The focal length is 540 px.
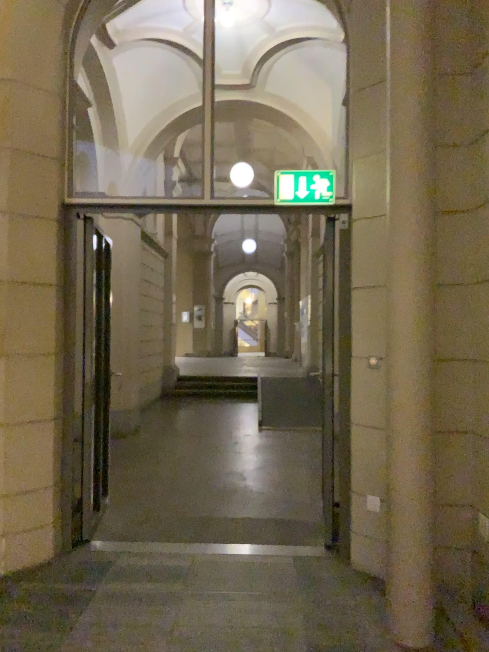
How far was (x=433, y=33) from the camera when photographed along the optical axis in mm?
2455

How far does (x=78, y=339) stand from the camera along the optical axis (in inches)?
140

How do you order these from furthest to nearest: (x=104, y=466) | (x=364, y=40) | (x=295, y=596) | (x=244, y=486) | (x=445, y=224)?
(x=244, y=486) > (x=104, y=466) > (x=364, y=40) > (x=445, y=224) > (x=295, y=596)

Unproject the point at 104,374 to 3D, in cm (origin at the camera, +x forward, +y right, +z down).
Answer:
(395, -101, 40)

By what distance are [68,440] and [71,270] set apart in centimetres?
107

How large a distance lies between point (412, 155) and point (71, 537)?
9.52ft

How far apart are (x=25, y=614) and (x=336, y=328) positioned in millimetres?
2263

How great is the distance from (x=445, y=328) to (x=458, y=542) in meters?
1.16

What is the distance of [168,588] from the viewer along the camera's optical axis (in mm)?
2805

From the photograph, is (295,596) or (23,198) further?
(23,198)

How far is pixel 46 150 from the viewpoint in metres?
3.19

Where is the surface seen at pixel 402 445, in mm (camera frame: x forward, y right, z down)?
(2400, 701, 560)

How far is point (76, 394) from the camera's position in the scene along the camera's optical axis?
11.5 ft

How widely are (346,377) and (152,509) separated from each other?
1733mm

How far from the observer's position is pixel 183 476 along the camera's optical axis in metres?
4.82

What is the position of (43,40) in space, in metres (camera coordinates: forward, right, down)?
(3.20, -1.18, -1.64)

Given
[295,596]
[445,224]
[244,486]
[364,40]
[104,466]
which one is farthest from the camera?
[244,486]

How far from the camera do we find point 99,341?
3.90 m

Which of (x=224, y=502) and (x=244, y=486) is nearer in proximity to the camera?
(x=224, y=502)

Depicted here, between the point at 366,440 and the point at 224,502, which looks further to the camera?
the point at 224,502

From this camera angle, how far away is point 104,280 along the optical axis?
3930mm

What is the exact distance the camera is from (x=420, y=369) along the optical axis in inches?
93.0

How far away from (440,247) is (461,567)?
1.75m
